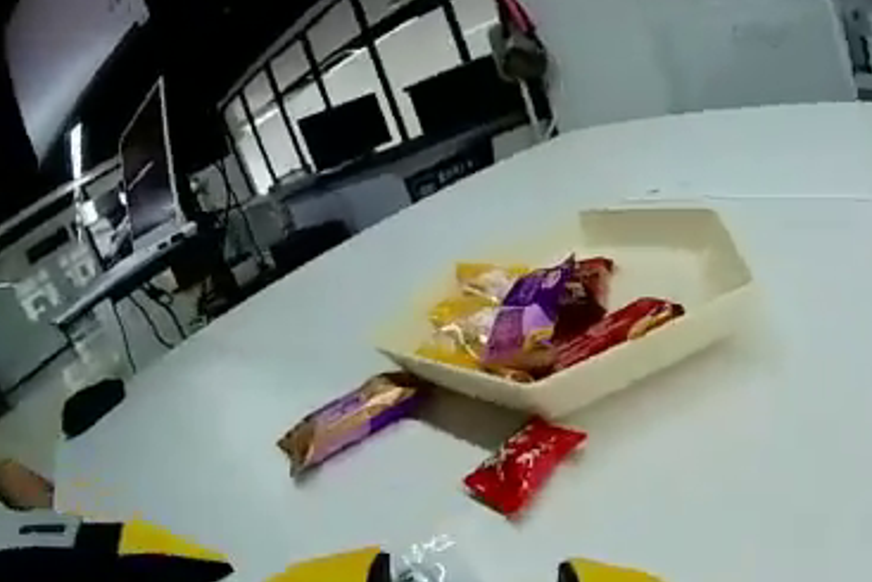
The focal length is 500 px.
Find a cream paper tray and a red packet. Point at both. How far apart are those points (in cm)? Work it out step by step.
Cream paper tray: at (678, 252), depth ≈ 31.1 cm
Red packet: at (523, 462), depth ≈ 18.6 cm
Difference in the image plane ≈ 15.7 cm
Depth difference = 31.1 − 18.6 = 12.5 cm
Total distance = √(difference in the image plane² + depth difference²) = √(15.7² + 12.5²) = 20.1 cm
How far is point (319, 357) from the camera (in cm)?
38.3
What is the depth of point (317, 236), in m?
2.567
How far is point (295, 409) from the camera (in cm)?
31.7
